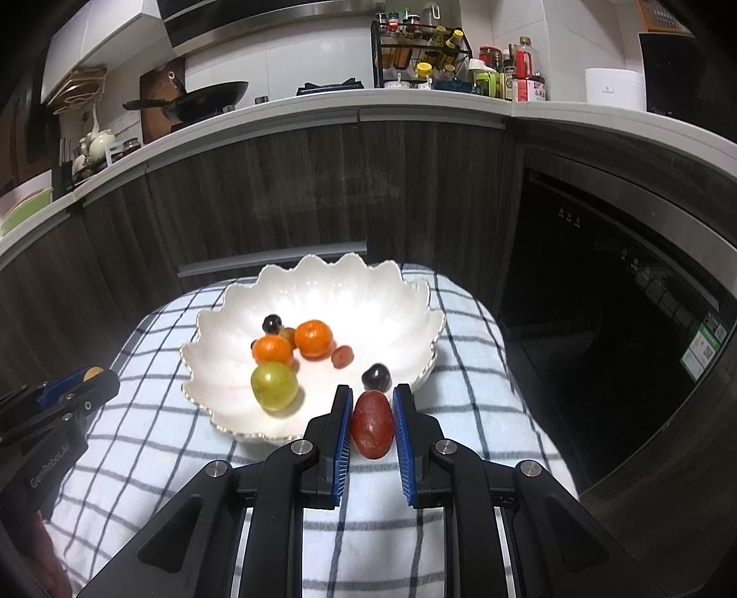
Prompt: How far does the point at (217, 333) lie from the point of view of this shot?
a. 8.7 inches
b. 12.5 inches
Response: b

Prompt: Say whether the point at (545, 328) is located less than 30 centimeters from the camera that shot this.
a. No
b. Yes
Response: a

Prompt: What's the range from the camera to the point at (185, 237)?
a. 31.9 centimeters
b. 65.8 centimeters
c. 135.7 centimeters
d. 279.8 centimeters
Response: b

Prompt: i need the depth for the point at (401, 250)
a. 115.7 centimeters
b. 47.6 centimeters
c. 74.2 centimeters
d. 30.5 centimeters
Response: c

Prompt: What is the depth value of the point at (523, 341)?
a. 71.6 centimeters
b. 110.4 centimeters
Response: a

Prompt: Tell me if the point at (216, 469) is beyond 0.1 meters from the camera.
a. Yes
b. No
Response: b

